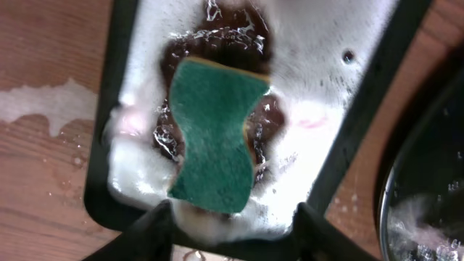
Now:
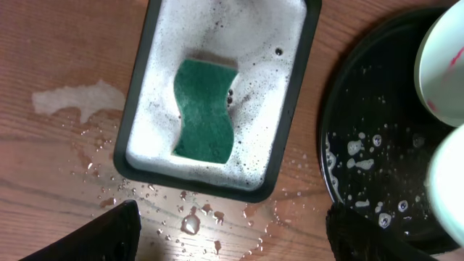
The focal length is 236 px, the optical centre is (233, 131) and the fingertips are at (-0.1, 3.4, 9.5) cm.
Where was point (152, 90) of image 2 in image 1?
[137, 101]
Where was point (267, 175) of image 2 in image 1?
[297, 225]
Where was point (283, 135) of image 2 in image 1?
[330, 180]
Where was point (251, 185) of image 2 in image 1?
[274, 234]
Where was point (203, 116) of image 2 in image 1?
[210, 152]
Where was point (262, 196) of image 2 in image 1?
[287, 258]
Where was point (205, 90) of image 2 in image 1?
[215, 115]
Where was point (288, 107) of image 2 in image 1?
[344, 144]
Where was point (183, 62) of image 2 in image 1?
[183, 66]
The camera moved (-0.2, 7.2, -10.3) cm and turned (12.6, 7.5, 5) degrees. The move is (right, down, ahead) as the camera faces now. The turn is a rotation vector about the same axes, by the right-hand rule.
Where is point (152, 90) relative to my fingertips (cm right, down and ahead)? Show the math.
Match in image 1: (137, 101)
Lens distortion: small
Corrected for the turn = (137, 101) rotated by (-12.6, -7.5, -5) degrees = (99, 163)
Parallax in y = 163 - 90 = 73 px
Pixels from centre = 163 - 131 = 32 px
Depth = (focal length * move down - pixels from centre * move ahead) / parallax = (236 * 7.2 - 32 * (-10.3)) / 73 = (1699.2 - (-329.6)) / 73 = 2028.8 / 73 = 27.8 cm
Right of the camera = (x - centre x) * depth / focal length = (152 - 233) * 27.8 / 236 = -9.5 cm
Down from the camera = (y - centre y) * depth / focal length = (90 - 131) * 27.8 / 236 = -4.8 cm
From the fingertips = (right, down, depth) - fingertips = (-9.5, -4.8, 27.8) - (-0.1, 3.4, 9.5) = (-9.4, -8.2, 18.3) cm
Between the fingers? no
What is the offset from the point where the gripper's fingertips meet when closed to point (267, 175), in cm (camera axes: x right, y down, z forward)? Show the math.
Match in image 1: (297, 225)
Lens distortion: small
Corrected for the turn = (297, 225) rotated by (-12.6, -7.5, -5) degrees = (281, 282)
Parallax in y = 282 - 175 = 107 px
Pixels from centre = 282 - 131 = 151 px
Depth = (focal length * move down - pixels from centre * move ahead) / parallax = (236 * 7.2 - 151 * (-10.3)) / 107 = (1699.2 - (-1555.3)) / 107 = 3254.5 / 107 = 30.4 cm
Right of the camera = (x - centre x) * depth / focal length = (267 - 233) * 30.4 / 236 = 4.4 cm
Down from the camera = (y - centre y) * depth / focal length = (175 - 131) * 30.4 / 236 = 5.7 cm
From the fingertips = (right, down, depth) - fingertips = (4.4, 5.7, 30.4) - (-0.1, 3.4, 9.5) = (4.5, 2.3, 20.9) cm
Between the fingers? no
